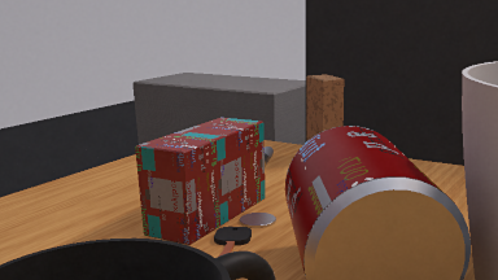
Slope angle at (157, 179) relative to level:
90°
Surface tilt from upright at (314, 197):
36°
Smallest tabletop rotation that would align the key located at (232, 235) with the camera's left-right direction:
81°
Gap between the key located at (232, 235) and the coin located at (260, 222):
0.3 inches
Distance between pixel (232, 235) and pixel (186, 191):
1.7 inches
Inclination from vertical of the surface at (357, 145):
85°
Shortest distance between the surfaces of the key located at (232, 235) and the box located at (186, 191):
0.2 inches
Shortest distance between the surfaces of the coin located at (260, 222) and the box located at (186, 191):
0.2 inches
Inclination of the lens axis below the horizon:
13°
